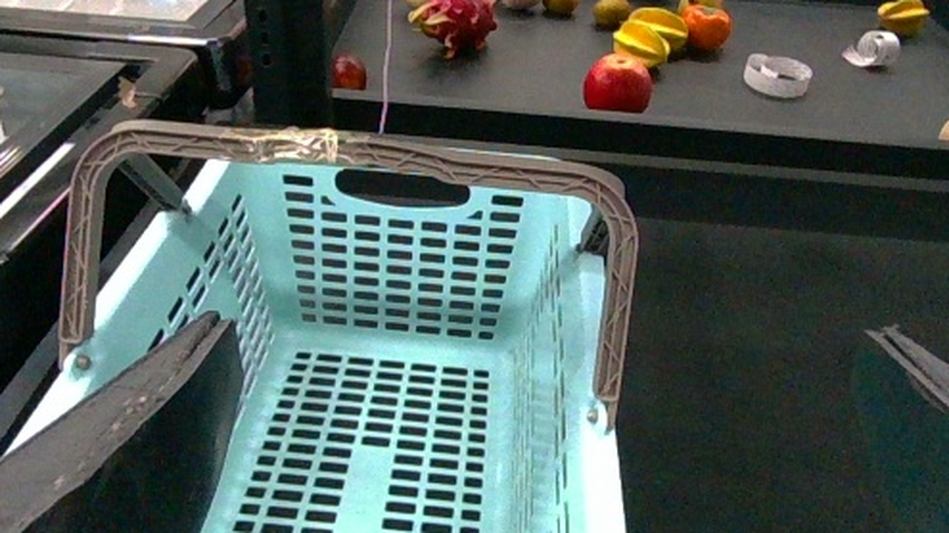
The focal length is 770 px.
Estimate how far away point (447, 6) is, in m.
1.200
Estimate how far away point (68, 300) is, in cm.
38.9
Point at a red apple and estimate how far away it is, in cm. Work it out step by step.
Location: (616, 81)
Edges: (586, 79), (652, 85)
Size in pixels = sqrt((652 - 586)^2 + (85 - 79)^2) = 66 px
Real size ≈ 9.4 cm
Distance = focal length * real size / size in pixels = 770 * 9.4 / 66 = 109.7 cm
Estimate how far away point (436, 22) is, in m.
1.195
